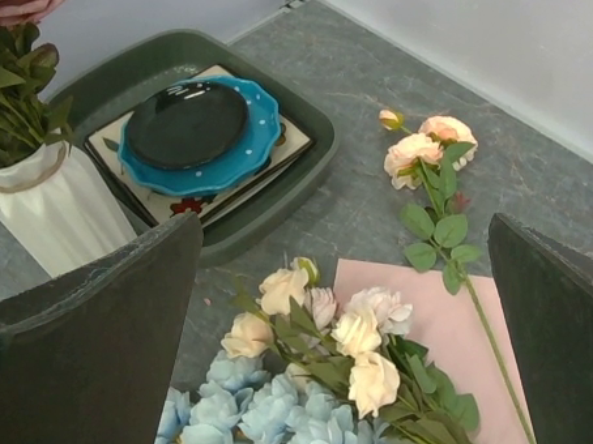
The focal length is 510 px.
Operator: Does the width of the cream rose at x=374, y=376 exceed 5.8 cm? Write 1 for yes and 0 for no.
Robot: 0
